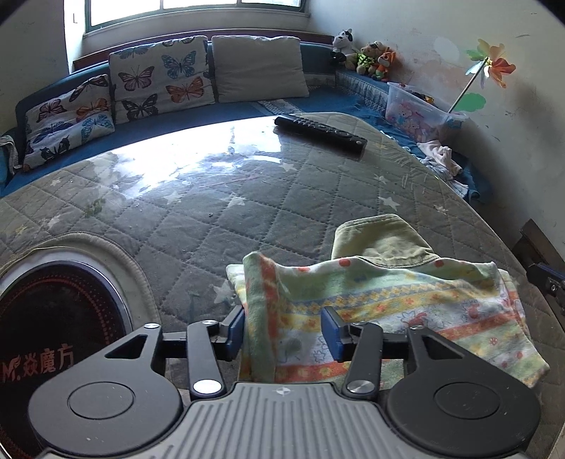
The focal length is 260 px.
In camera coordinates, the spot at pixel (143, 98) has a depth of 1.158 m.
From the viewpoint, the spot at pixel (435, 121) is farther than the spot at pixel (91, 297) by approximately 0.873 m.
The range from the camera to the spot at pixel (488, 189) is 1.050 m.
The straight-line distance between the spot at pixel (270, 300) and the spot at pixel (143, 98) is 1.551 m.
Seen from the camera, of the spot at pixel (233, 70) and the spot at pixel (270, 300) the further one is the spot at pixel (233, 70).
